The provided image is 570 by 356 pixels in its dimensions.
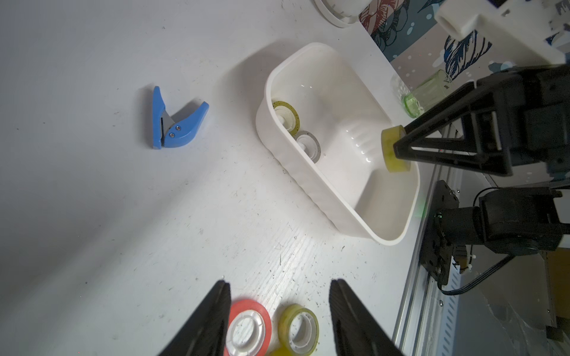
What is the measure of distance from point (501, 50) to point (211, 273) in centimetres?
29.2

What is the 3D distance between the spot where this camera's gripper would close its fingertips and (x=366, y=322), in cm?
4.0

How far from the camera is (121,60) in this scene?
0.690 feet

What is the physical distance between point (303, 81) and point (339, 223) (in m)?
0.203

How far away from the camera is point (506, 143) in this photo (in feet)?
0.450

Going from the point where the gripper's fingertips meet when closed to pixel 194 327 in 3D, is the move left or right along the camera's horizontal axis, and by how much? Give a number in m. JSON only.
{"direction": "left", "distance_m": 0.029}

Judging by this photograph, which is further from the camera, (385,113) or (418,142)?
(385,113)

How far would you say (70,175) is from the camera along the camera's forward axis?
0.170m

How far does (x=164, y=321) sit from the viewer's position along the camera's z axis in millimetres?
175

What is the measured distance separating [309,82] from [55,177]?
0.305m

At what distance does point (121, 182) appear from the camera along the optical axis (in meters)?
0.185

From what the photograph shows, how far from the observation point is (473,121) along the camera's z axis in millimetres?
150

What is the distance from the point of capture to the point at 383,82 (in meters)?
0.446

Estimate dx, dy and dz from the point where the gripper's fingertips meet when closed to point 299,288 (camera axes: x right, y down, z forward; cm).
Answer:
(2.2, 7.9, 14.6)

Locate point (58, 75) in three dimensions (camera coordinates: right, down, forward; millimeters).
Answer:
(-204, -85, 183)

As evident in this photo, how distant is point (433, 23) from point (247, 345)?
0.670m

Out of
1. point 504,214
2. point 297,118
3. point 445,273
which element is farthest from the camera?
point 445,273

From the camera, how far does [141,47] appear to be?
0.223 metres

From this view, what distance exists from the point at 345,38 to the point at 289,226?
15.32 inches

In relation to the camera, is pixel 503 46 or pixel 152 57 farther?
pixel 152 57

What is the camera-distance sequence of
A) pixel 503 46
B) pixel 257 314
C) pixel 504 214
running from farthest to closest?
pixel 504 214 → pixel 257 314 → pixel 503 46

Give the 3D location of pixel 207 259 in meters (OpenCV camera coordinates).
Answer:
(-0.075, 0.081, 0.203)

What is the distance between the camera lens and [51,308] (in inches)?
5.80

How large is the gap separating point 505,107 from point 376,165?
213 mm

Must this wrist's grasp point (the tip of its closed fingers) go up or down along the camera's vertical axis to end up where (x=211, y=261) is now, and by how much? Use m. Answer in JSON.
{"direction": "down", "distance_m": 0.033}

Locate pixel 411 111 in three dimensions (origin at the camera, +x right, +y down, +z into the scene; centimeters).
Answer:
(29.7, -13.4, 45.8)

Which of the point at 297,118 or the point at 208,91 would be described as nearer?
the point at 208,91
